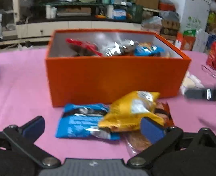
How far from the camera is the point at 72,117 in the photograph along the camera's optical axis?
0.765 feet

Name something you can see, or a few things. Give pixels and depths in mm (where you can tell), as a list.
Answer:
- orange box (116,78): 259 mm
- brownish clear-wrapped snack (138,142)
- pink tablecloth (14,92): 287 mm

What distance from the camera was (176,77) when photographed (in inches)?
11.63

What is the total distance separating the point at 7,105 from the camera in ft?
0.836

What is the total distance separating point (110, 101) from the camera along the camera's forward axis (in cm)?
29.3

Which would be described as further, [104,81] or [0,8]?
[0,8]

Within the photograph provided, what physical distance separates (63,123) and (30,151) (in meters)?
0.172

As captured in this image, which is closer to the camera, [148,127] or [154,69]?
[148,127]

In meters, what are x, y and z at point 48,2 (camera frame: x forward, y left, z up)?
(1.318, 0.626, 0.918)

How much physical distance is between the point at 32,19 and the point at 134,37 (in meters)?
1.421

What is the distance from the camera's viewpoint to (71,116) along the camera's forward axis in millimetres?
236

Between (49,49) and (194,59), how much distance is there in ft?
1.868

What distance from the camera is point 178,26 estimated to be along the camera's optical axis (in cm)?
164.2

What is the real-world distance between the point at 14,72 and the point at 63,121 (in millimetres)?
236

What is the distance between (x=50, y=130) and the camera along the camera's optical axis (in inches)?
9.01

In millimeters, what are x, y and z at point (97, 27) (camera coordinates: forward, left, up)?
(1478, 107, 632)

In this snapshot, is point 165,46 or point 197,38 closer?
point 165,46

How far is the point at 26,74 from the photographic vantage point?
0.348 metres
